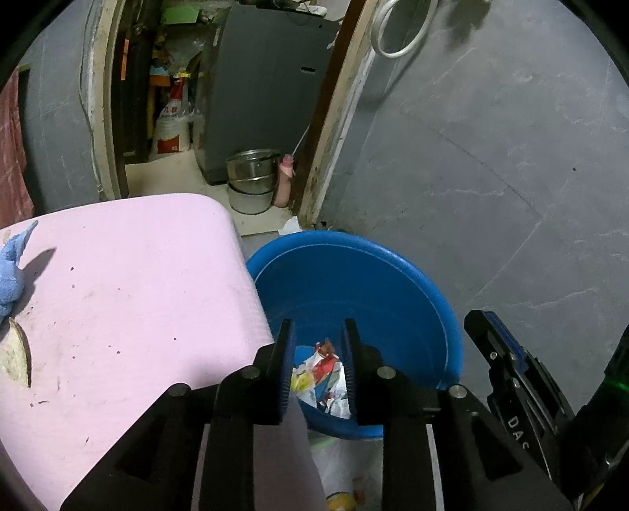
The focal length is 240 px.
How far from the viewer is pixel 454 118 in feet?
1.47

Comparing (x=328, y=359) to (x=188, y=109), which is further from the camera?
(x=188, y=109)

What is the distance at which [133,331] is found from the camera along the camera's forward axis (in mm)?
101

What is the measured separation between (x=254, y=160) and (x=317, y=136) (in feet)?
0.81

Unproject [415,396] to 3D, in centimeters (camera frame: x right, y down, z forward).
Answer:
(3.2, 4.2, 6.4)

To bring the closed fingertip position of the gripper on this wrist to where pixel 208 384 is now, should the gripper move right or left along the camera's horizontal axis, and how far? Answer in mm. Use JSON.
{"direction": "left", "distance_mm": 52}

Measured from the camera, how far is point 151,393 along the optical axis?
84 mm

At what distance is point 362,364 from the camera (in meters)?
0.08

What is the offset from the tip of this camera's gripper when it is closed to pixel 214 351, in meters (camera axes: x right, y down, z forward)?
(-0.052, 0.010, -0.020)

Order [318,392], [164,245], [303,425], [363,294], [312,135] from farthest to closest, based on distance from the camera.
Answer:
[312,135]
[318,392]
[363,294]
[164,245]
[303,425]

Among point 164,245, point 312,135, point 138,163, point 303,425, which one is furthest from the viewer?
point 138,163

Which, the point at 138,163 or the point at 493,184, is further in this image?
the point at 138,163

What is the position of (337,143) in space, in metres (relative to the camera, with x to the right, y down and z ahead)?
(0.072, -0.400, 0.723)

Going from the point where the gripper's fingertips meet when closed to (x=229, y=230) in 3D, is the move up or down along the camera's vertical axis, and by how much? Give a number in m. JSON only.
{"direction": "up", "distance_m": 0.062}

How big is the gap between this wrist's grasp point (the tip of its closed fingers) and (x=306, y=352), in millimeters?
355

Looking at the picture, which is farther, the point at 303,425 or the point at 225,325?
the point at 225,325

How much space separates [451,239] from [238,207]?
785mm

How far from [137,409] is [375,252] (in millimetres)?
322

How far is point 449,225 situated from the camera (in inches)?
21.59

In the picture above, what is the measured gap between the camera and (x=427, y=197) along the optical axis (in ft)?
1.94

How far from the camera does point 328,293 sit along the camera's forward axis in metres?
0.38

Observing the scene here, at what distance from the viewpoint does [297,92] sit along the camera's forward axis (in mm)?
848

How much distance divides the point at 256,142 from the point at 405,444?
3.646 ft

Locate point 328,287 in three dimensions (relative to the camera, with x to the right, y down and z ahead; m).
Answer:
(0.020, 0.034, 0.369)

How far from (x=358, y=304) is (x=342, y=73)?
67.5 centimetres

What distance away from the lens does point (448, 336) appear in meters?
0.25

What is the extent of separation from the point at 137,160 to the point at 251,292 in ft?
4.81
